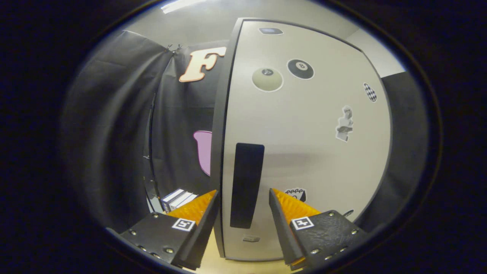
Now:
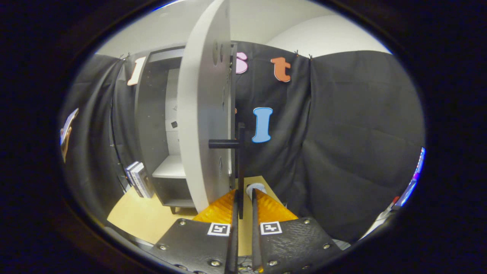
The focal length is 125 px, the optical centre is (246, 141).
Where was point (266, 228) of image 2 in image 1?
on the gripper
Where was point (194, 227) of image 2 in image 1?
on the gripper
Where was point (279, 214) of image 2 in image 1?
on the gripper
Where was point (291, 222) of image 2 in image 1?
on the gripper
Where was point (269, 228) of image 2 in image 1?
on the gripper
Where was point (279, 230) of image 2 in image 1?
on the gripper
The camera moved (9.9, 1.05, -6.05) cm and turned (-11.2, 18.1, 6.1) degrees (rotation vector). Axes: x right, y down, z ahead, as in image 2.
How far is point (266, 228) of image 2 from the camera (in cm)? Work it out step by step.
In image 1: it moves with the camera, so can't triangulate
Estimated depth ≈ 5.8 cm
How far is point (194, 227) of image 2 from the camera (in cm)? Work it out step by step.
In image 1: it moves with the camera, so can't triangulate
Estimated depth ≈ 5.6 cm
